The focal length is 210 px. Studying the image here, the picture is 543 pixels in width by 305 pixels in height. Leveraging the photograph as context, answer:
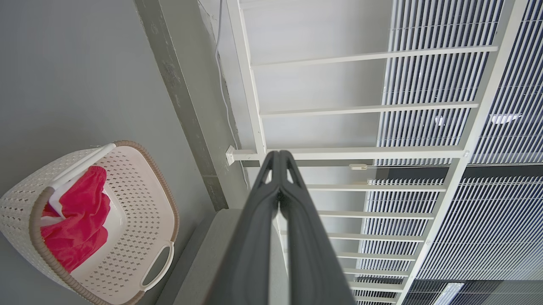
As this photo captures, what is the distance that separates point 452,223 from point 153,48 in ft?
5.248

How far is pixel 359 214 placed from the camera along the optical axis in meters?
1.072

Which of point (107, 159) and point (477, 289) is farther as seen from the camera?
point (477, 289)

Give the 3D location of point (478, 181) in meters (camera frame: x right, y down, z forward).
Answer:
(0.998, 0.172, 0.961)

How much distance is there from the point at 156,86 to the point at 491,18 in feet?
3.404

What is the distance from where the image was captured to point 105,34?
1.588ft

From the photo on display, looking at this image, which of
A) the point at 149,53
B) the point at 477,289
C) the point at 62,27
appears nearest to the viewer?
the point at 62,27

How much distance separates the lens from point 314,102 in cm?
105.6

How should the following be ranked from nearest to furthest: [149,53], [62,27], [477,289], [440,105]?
1. [62,27]
2. [149,53]
3. [440,105]
4. [477,289]

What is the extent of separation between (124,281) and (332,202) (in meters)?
1.051

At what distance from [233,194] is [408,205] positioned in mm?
903

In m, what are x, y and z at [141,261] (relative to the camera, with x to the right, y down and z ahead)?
(-0.284, 0.255, 0.445)

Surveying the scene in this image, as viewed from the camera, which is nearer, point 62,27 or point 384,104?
point 62,27

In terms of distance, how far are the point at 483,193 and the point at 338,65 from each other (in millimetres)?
963

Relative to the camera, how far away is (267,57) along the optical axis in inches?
38.06

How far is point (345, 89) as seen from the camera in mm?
998

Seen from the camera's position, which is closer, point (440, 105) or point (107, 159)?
point (107, 159)

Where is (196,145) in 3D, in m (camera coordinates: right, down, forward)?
(-0.291, 0.000, 0.806)

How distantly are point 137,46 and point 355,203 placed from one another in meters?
1.224

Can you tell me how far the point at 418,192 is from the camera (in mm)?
1011

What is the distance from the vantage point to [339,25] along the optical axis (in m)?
0.853

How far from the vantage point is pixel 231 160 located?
999 millimetres

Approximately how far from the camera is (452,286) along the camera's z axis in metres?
1.373
